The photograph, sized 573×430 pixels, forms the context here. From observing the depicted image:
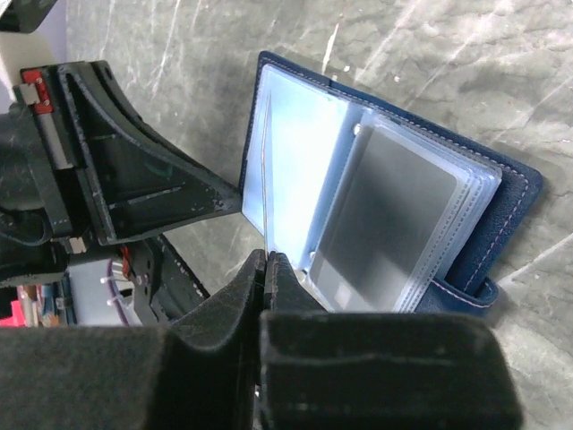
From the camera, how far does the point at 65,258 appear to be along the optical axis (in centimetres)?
38.9

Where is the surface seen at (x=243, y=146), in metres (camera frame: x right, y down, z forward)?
(-0.029, -0.045, 0.257)

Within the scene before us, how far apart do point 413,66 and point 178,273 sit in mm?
275

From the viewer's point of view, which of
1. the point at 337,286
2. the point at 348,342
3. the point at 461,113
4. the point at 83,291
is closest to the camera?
the point at 348,342

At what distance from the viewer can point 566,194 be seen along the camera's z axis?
0.412ft

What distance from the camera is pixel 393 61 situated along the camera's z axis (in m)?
0.17

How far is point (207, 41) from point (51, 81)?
120mm

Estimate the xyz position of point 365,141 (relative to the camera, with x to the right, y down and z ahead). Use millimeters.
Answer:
(34, -31, 166)

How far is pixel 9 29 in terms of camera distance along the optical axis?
0.18m

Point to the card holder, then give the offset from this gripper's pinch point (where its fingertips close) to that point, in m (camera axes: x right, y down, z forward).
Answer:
(516,193), offset (0.084, -0.025, -0.018)

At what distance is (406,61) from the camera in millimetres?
161

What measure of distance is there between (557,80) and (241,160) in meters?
0.18

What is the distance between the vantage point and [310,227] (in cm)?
20.2

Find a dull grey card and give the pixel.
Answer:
[387,219]

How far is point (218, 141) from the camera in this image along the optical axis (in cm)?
27.9

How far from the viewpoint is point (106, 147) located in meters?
0.22

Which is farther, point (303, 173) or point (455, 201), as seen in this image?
point (303, 173)

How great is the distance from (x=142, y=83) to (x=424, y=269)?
1.052ft

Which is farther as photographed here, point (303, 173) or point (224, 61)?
point (224, 61)
